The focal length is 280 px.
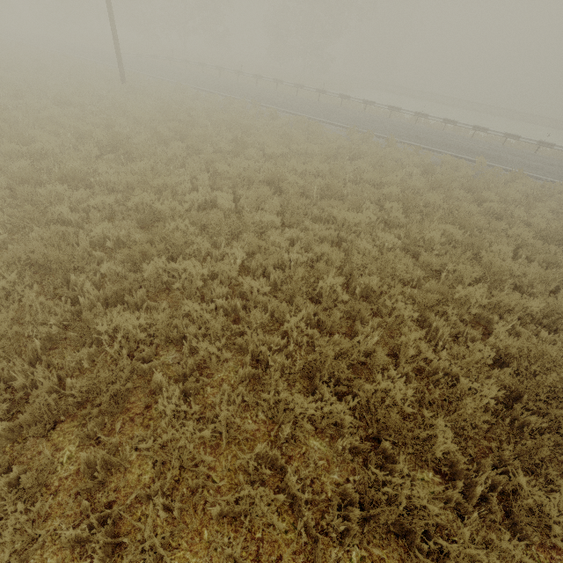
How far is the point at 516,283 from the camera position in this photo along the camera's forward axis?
624 cm

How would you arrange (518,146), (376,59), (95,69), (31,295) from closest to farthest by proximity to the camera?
(31,295) < (95,69) < (518,146) < (376,59)

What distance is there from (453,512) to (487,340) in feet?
8.91

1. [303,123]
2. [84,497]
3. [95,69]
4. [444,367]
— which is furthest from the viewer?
[95,69]

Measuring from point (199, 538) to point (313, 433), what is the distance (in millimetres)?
1502

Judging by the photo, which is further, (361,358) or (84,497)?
(361,358)

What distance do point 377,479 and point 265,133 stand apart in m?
13.3

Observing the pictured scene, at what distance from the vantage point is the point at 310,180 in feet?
29.1

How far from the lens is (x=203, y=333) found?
3703mm

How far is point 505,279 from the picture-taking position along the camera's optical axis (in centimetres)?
575

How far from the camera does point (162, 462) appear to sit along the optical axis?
296cm

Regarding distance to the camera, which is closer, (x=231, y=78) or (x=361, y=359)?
(x=361, y=359)

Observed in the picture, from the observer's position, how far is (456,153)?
15.1m

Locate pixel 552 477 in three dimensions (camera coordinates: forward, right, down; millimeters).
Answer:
(3105, 2994, 2159)

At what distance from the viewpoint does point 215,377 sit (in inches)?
148

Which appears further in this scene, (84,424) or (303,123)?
(303,123)

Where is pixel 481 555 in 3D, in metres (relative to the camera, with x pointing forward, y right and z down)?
(2.26, 1.61, 2.20)

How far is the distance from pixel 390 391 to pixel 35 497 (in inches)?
152

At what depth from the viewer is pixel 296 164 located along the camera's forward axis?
10148mm

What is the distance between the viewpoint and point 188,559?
2.45 meters
